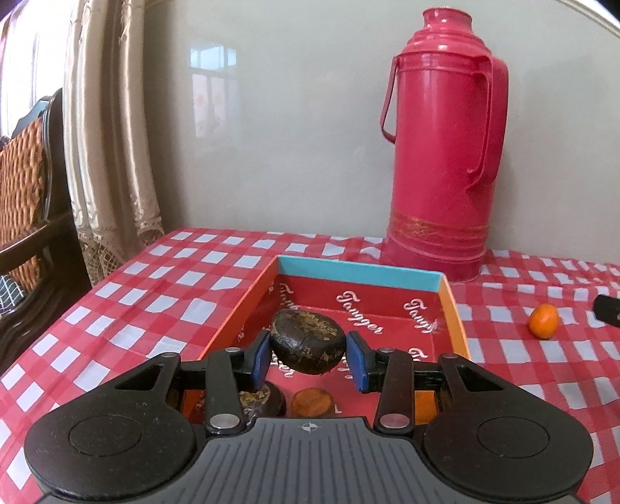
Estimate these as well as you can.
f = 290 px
Which has more distance from the camera: the dark brown dried fruit at (307, 341) or the tall pink thermos at (442, 147)?
(A) the dark brown dried fruit
(B) the tall pink thermos
B
Please report the distance between the lens and the red box at (453, 314).
(A) 21.2 cm
(B) 30.3 cm
A
Any idea how far the tall pink thermos at (442, 147) is from the dark brown dried fruit at (307, 341)?
(A) 5.3 cm
(B) 15.9 cm
(C) 9.2 cm
(D) 27.4 cm
D
Which one is more in the foreground, the surface at (455, 104) or the surface at (217, 191)?
(A) the surface at (217, 191)
(B) the surface at (455, 104)
B
Is the surface at (412, 50) further back in the scene than the surface at (168, 218)?
(A) No
(B) Yes
A
Give me the depth of the surface at (530, 347).
(A) 13.7 cm
(B) 23.5 cm
B
Quick one: depth of the surface at (339, 282)?
(A) 43.6 cm
(B) 29.2 cm
B
